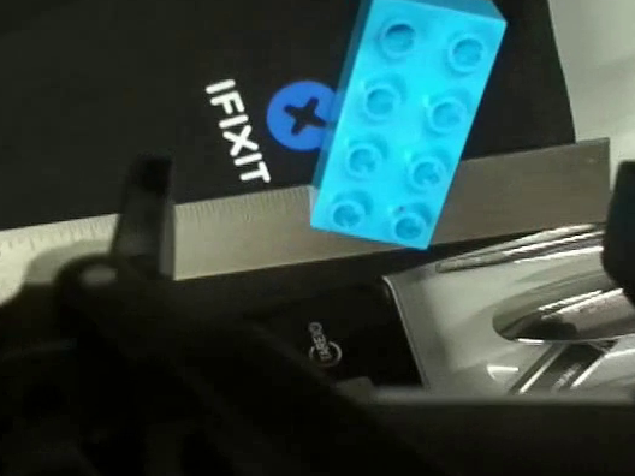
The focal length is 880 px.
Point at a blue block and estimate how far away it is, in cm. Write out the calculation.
Position in the image: (428, 33)
Edge pixels: (337, 95), (468, 132)
Apparent size = √((468 − 337)² + (132 − 95)²) = 136 px
Actual size ≈ 3.6 cm
Distance = focal length × actual size ÷ apparent size = 880 × 3.6 ÷ 136 = 23.3 cm
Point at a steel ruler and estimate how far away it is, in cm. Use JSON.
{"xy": [535, 189], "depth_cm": 24.1}
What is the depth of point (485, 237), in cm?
25.0
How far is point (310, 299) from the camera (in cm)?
27.7
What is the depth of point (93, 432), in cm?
11.7
